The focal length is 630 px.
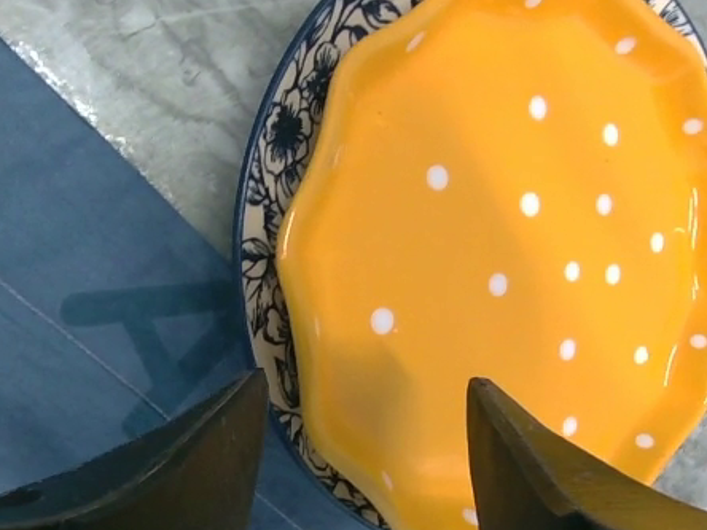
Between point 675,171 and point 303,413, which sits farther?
point 675,171

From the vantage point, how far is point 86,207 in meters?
0.188

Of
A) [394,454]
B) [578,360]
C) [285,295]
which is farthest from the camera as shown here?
[578,360]

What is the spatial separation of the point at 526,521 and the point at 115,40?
0.573 feet

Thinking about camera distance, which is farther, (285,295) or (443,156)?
(443,156)

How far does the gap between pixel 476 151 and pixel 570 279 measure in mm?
60

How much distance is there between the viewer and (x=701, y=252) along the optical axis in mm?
245

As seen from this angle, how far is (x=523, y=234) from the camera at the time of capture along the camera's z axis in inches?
8.32

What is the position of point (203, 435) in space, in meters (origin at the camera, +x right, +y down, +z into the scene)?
(-0.025, 0.028, 0.102)

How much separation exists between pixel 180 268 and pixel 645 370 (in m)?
0.181

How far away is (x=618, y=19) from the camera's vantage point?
0.211 metres

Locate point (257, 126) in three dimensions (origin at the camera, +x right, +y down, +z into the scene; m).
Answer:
(-0.025, -0.035, 0.165)

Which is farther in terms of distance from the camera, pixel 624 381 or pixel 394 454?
pixel 624 381

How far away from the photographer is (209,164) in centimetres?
20.3

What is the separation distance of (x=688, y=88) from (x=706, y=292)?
0.265 feet

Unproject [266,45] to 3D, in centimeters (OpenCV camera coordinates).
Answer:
(-2.8, -7.0, 20.7)

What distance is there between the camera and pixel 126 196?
192mm

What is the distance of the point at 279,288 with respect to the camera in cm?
17.5

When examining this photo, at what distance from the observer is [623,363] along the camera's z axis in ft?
0.772

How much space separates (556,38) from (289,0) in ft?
0.289

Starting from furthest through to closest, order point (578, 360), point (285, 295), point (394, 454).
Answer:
point (578, 360)
point (394, 454)
point (285, 295)

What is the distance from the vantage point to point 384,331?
0.190 meters

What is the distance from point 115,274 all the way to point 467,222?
0.110 meters
